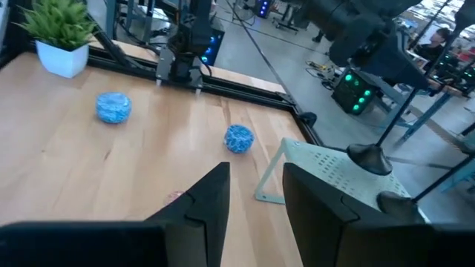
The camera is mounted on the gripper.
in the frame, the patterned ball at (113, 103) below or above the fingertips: above
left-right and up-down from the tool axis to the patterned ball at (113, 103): left by 24.6 cm, then down by 5.4 cm
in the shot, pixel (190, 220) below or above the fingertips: below
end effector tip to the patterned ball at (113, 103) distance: 43.0 cm
